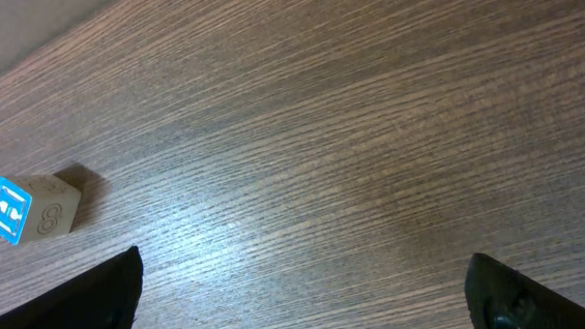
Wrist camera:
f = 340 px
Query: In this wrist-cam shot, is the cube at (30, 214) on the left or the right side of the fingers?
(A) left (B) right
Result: (A)
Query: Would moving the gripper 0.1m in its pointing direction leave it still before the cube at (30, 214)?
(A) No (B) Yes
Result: (A)
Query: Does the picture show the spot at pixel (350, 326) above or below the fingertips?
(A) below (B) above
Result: (A)
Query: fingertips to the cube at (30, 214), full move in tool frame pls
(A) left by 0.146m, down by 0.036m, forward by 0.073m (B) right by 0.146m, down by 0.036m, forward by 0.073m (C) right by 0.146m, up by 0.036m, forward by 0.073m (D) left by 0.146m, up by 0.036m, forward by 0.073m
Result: (A)
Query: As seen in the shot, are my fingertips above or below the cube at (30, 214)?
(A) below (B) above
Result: (A)
